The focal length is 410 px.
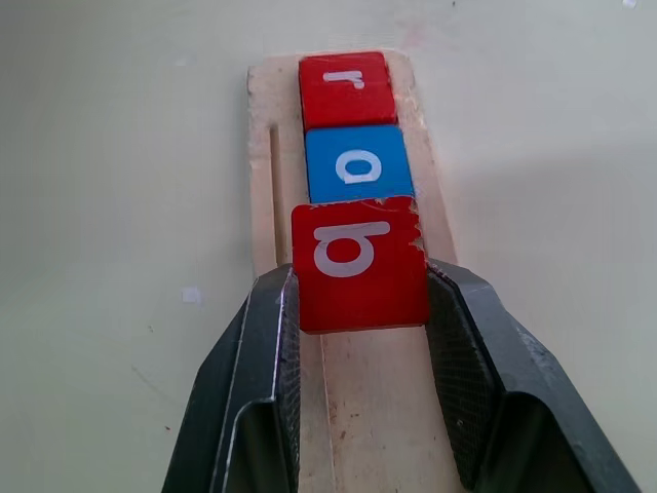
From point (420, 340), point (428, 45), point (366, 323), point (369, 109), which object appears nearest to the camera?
point (366, 323)

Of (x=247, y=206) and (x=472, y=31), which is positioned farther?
(x=472, y=31)

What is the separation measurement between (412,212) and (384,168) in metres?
0.031

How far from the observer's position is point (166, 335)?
0.121m

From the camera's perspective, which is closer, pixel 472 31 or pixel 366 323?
pixel 366 323

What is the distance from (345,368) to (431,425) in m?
0.026

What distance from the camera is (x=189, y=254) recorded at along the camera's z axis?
131 millimetres

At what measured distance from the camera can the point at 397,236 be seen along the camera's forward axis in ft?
0.323

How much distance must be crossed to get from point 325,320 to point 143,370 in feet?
0.201

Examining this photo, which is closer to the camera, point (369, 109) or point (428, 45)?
point (369, 109)

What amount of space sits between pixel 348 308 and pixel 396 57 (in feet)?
0.379

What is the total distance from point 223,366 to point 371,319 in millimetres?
38

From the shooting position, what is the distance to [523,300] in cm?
11.9

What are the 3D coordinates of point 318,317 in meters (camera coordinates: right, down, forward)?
(-0.001, 0.016, 0.093)

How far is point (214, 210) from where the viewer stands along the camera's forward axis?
13.7cm

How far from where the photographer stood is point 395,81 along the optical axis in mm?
156

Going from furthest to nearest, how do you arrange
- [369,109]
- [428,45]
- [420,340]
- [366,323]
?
[428,45] → [369,109] → [420,340] → [366,323]

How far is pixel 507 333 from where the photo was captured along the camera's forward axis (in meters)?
0.066

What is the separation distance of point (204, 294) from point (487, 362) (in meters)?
0.088

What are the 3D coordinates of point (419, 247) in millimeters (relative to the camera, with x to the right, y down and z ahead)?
(23, 0, 97)

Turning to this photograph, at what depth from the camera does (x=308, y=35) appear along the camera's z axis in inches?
6.66

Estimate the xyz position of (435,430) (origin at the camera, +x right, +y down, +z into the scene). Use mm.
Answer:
(29, 47, 103)

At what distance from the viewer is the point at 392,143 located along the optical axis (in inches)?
5.13
